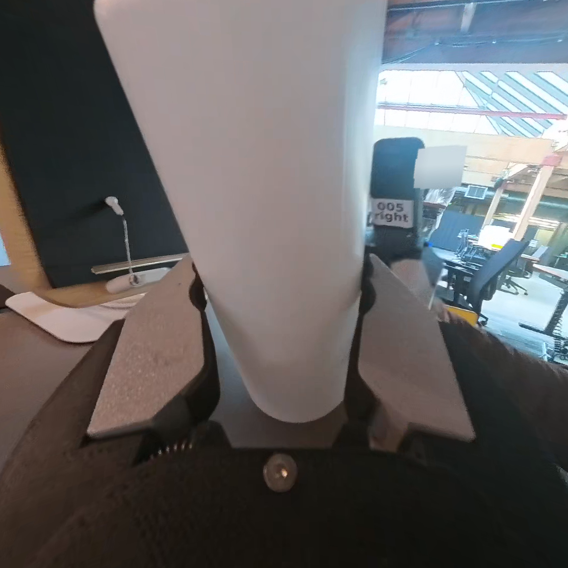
[INFO] depth of the spot at pixel (411,384) (centimeters): 7.0
[INFO] the spot at pixel (259,393) camera depth (centimeters): 13.9
[INFO] the spot at pixel (122,323) depth from viewpoint (centimeters): 8.8
[INFO] the spot at pixel (259,393) to the spot at pixel (298,507) straight line (centimeters): 9.5
[INFO] more remote of the spot at pixel (140,267) and the spot at pixel (40,312): spot at pixel (40,312)
[INFO] nearest to cam (the spot at pixel (298,507)|the spot at pixel (28,171)): spot at pixel (298,507)
